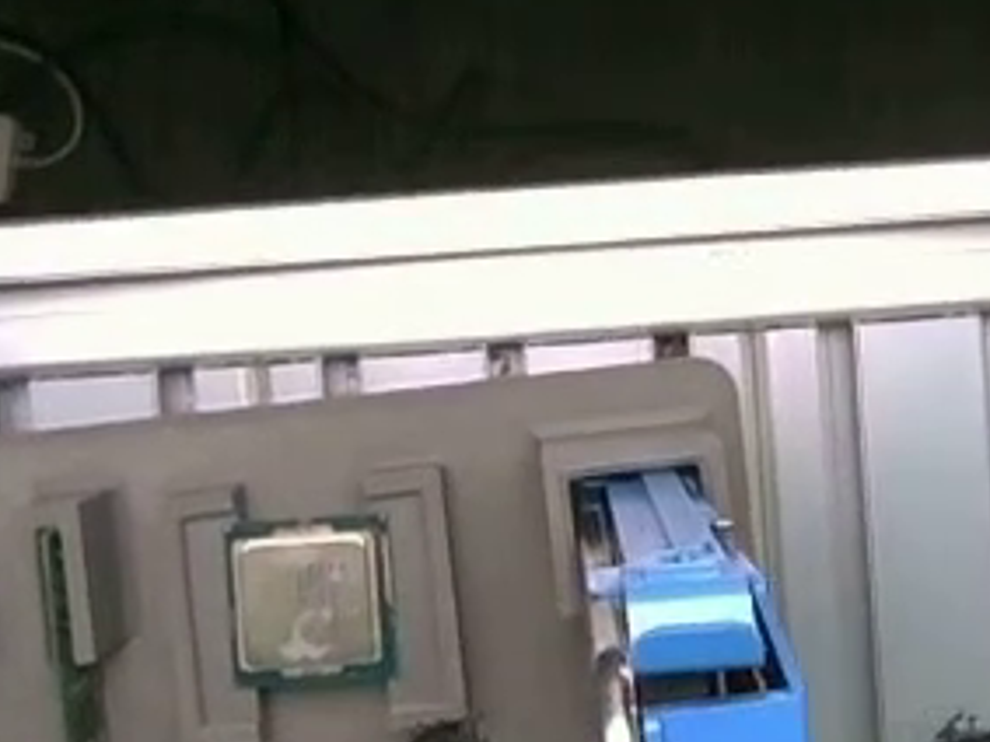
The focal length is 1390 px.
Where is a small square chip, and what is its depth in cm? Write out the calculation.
Pixel: (309, 603)
Endpoints: (232, 608), (390, 599)
Span in pixels = sqrt((390 - 232)^2 + (608 - 599)^2) = 158 px
Physical span ≈ 3.5 cm
Distance = focal length * physical span / span in pixels = 1390 * 3.5 / 158 = 30.8 cm
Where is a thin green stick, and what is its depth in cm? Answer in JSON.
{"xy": [92, 740], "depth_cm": 30.9}
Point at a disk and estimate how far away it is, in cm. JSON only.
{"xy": [722, 705], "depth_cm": 17.4}
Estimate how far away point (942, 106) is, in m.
1.125
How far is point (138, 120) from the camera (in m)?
1.117
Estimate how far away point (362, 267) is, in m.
0.331
